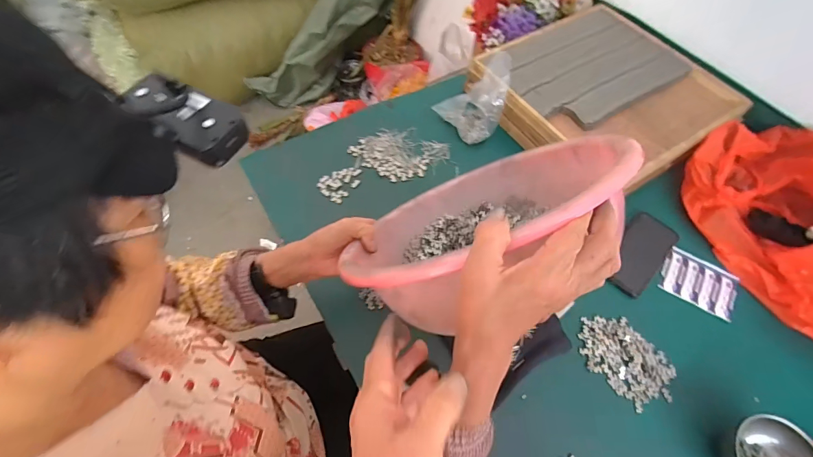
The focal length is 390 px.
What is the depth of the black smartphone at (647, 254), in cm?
65.8
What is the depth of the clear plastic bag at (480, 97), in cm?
75.4
